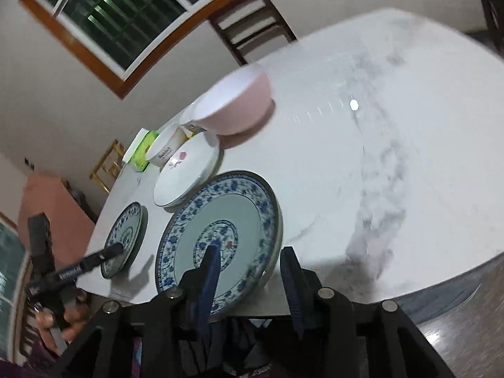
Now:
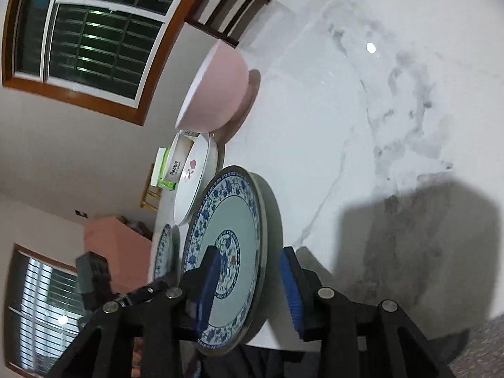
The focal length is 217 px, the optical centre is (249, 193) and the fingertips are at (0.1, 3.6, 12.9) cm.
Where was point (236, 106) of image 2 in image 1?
[248, 124]
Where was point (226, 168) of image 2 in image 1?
[237, 171]
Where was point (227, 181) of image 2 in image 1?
[234, 181]
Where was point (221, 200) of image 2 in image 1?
[221, 195]
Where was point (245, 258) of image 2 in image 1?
[245, 245]
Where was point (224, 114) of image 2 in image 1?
[236, 126]
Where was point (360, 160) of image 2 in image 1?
[351, 194]
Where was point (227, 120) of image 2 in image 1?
[236, 132]
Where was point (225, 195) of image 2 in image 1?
[227, 192]
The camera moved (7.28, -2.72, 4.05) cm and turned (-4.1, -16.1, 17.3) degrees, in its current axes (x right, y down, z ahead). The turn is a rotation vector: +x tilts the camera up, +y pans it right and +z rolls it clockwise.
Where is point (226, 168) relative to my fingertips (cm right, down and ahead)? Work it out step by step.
In image 1: (237, 171)
Lens distortion: small
With the camera's turn undone = (237, 171) rotated by (4.1, 16.1, -17.3) degrees = (289, 150)
Parallax in x = 289 - 226 = 63 px
Pixels from centre = 289 - 249 = 40 px
Depth = (focal length * move right - pixels from centre * move ahead) / parallax = (217 * 7.28 - 40 * 4.05) / 63 = (1579.76 - 162) / 63 = 1417.76 / 63 = 22.5 cm
Right of the camera = (x - centre x) * depth / focal length = (226 - 249) * 22.5 / 217 = -2.4 cm
Down from the camera = (y - centre y) * depth / focal length = (168 - 193) * 22.5 / 217 = -2.6 cm
From the fingertips = (right, down, depth) - fingertips = (-2.4, -2.6, 22.5) - (0.1, 3.6, 12.9) = (-2.5, -6.2, 9.6) cm
Between the fingers? no
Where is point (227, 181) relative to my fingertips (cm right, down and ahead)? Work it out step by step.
In image 1: (234, 181)
Lens distortion: small
With the camera's turn undone = (234, 181) rotated by (4.1, 16.1, -17.3) degrees = (289, 161)
Parallax in x = 289 - 227 = 62 px
Pixels from centre = 289 - 249 = 40 px
Depth = (focal length * move right - pixels from centre * move ahead) / parallax = (217 * 7.28 - 40 * 4.05) / 62 = (1579.76 - 162) / 62 = 1417.76 / 62 = 22.9 cm
Right of the camera = (x - centre x) * depth / focal length = (227 - 249) * 22.9 / 217 = -2.3 cm
Down from the camera = (y - centre y) * depth / focal length = (181 - 193) * 22.9 / 217 = -1.3 cm
From the fingertips = (right, down, depth) - fingertips = (-2.3, -1.3, 22.9) - (0.1, 3.6, 12.9) = (-2.4, -4.9, 10.0) cm
Between the fingers? no
